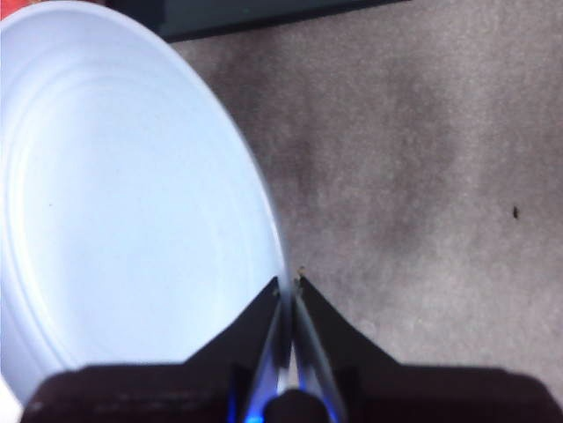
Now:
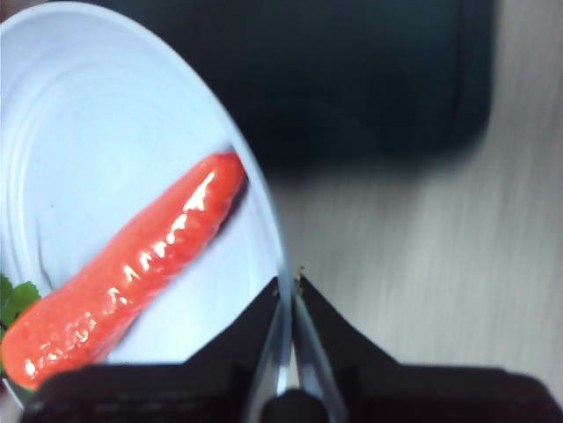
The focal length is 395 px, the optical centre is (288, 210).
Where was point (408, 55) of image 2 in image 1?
out of view
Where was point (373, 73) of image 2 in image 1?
out of view
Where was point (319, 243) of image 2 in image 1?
[338, 84]
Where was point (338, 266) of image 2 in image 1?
[353, 103]
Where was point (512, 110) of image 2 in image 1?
out of view
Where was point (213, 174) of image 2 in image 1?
out of view
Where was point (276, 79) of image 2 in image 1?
out of view
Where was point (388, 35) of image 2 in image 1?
out of view
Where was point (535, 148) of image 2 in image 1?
out of view
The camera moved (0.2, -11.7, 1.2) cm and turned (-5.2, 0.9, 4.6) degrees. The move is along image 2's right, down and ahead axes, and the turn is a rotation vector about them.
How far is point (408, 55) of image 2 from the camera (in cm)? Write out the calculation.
In image 1: out of view, so can't triangulate
Depth ≈ 18.6 cm
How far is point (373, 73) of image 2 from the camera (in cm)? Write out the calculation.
In image 1: out of view, so can't triangulate
Depth ≈ 19.3 cm
